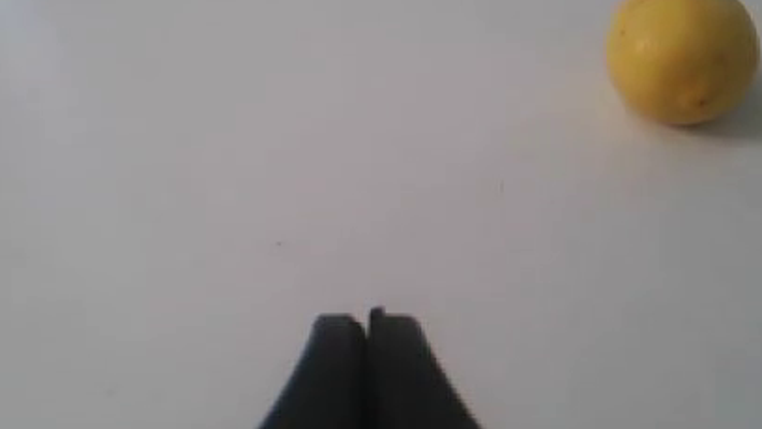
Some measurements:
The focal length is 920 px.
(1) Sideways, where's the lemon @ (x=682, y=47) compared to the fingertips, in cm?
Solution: I'd say 12 cm to the right.
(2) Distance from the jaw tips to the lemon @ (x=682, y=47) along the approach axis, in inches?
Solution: Estimated 9 in.
